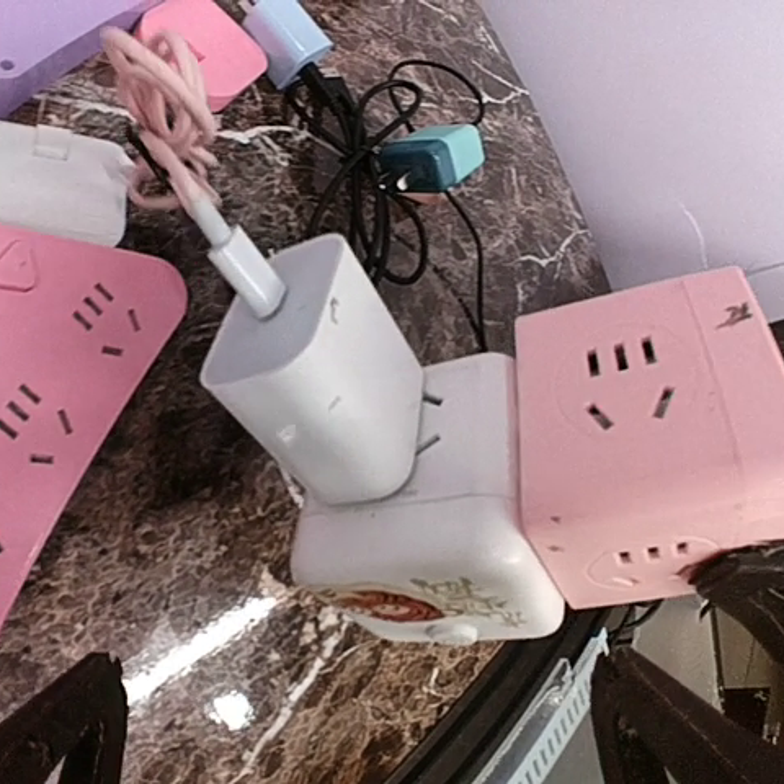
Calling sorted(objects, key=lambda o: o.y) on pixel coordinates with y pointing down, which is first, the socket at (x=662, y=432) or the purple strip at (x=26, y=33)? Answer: The purple strip
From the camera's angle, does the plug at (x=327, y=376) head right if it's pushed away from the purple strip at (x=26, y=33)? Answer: Yes
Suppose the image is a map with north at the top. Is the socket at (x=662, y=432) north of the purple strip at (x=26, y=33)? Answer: No
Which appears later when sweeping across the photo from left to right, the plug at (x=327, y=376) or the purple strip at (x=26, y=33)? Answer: The plug
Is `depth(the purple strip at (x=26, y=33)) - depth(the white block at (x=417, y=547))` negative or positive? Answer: Positive
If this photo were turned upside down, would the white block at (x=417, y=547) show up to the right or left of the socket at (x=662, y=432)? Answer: Right
